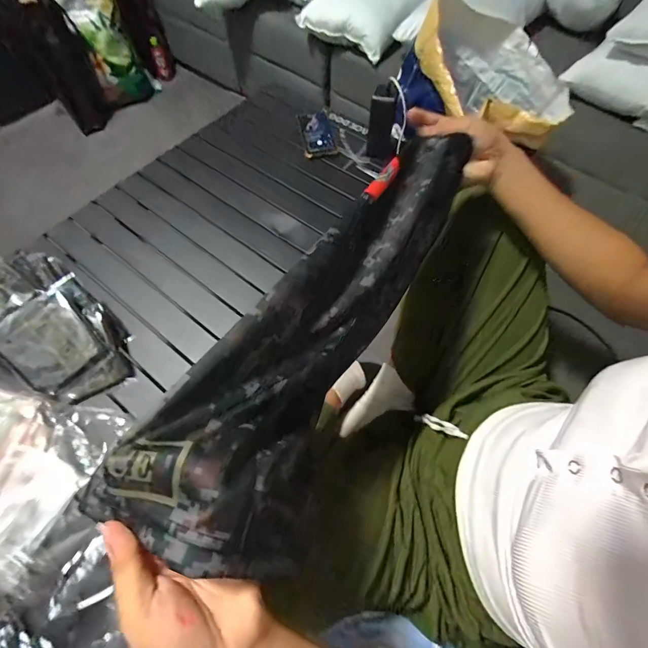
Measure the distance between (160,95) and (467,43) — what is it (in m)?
1.543

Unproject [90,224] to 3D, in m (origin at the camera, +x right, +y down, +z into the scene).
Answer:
(-0.486, -0.207, 0.671)

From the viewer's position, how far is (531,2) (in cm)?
111.6

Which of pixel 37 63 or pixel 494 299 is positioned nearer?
pixel 494 299

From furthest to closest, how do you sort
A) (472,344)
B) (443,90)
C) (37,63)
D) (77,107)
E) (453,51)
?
1. (77,107)
2. (37,63)
3. (453,51)
4. (443,90)
5. (472,344)

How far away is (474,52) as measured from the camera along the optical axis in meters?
0.680

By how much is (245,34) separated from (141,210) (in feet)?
3.767

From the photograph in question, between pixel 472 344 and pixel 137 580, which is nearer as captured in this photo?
pixel 137 580

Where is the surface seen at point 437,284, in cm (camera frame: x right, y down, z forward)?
(17.8, -6.3, 50.7)

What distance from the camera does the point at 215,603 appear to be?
0.621 feet

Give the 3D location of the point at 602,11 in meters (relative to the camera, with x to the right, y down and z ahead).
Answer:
(0.816, -0.915, 0.946)

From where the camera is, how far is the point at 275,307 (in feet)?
0.847

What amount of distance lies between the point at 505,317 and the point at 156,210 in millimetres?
698

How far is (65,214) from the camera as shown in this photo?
1491mm

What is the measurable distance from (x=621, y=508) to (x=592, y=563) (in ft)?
0.117

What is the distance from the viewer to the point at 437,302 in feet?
1.699

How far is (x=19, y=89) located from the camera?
1410 millimetres

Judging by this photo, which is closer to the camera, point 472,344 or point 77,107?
point 472,344

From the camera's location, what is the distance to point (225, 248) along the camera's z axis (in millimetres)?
651

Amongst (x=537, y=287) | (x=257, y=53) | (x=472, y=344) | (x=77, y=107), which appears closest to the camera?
(x=537, y=287)

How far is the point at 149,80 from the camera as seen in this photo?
5.058 ft

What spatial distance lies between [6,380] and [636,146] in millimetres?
1433

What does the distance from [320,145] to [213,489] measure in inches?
30.57
